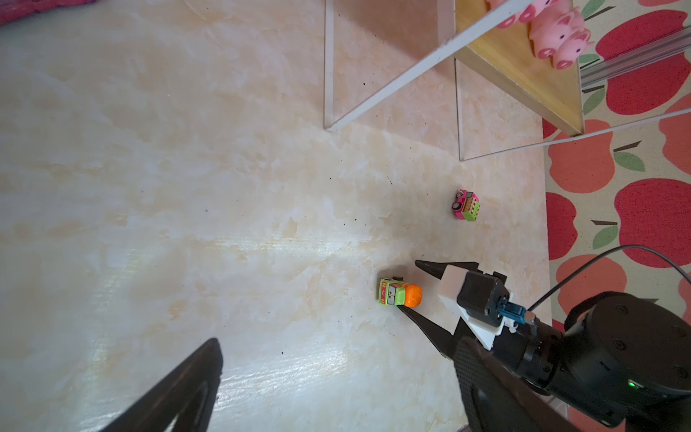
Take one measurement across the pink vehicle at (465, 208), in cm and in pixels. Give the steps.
Actual size ~ 4.8 cm
Edges: (462, 220), (470, 191)
Size in the image = sqrt((470 - 462)**2 + (220 - 191)**2) = 30 px
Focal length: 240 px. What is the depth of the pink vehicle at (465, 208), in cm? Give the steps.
Depth = focal length * actual size / size in the image = 240 * 4.8 / 30 = 38.4 cm
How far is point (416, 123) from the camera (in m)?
0.382
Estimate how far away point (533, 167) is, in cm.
63.8
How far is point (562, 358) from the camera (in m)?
0.219
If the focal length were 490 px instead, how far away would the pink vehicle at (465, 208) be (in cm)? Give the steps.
Depth = focal length * actual size / size in the image = 490 * 4.8 / 30 = 78.4 cm
